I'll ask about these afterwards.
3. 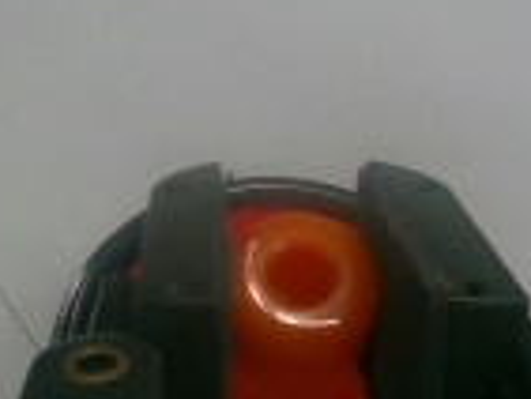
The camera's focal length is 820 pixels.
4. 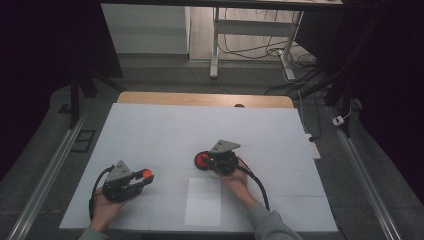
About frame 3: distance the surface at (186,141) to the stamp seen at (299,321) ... 79 mm
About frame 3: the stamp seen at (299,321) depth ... 91 mm
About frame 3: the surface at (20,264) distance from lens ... 142 mm
